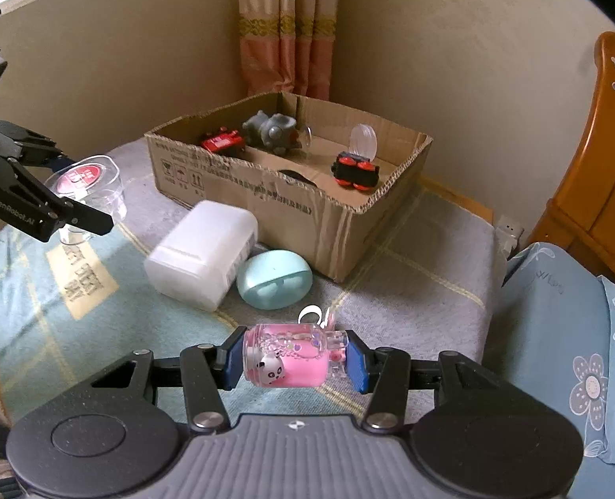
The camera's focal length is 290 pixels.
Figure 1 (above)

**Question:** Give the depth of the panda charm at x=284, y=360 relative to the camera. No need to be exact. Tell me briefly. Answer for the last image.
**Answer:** About 117 millimeters from the camera.

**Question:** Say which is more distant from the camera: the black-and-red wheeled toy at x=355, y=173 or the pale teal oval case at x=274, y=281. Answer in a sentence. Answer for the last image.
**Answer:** The black-and-red wheeled toy is farther.

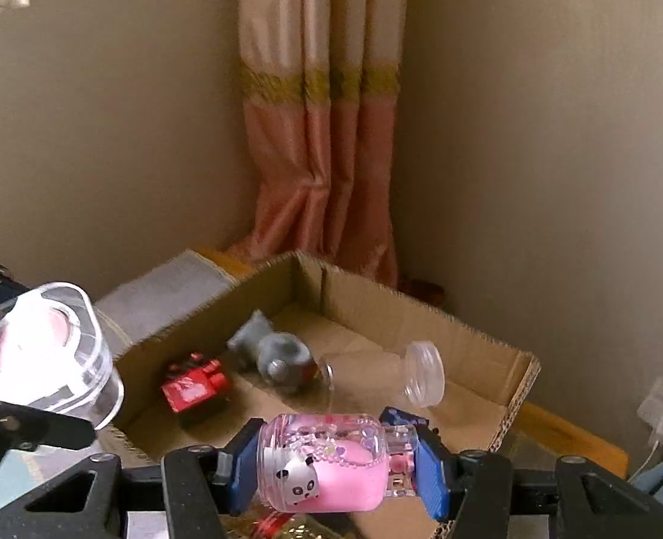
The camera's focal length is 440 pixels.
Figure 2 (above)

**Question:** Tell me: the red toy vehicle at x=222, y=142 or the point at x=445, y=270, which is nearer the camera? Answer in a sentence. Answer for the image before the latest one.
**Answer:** The point at x=445, y=270 sits closer.

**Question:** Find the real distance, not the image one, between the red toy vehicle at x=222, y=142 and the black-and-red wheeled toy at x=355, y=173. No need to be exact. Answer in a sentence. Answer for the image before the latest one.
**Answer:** They're about 160 millimeters apart.

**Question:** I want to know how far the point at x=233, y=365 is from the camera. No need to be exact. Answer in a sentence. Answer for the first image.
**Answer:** Its depth is about 99 millimeters.

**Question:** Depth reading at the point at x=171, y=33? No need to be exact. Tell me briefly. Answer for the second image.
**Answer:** About 588 millimeters from the camera.

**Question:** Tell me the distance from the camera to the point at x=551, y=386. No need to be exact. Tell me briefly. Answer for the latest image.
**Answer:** Somewhere near 884 millimeters.

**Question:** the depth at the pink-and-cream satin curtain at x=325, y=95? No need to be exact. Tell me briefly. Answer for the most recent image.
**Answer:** Around 614 millimeters.

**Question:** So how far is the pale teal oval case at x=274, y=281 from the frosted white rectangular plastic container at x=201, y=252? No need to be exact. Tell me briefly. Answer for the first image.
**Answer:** About 58 millimeters, straight-line.

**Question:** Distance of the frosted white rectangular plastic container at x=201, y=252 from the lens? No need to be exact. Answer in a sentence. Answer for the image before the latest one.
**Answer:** It's 203 millimeters away.

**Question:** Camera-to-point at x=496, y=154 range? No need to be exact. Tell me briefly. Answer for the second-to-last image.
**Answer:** 693 millimeters or so.

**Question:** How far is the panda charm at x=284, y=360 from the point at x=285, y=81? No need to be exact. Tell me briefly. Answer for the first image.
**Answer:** Roughly 726 millimeters.

